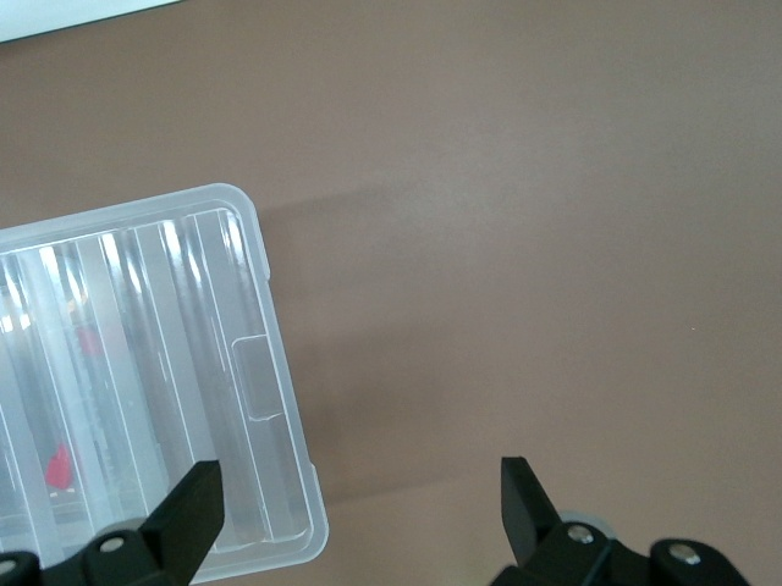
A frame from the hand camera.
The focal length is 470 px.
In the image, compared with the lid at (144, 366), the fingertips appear lower.
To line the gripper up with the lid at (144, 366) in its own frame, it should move 24 centimeters left and 5 centimeters down.
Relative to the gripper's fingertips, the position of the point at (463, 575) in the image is lower.
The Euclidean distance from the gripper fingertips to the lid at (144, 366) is 40 centimeters.
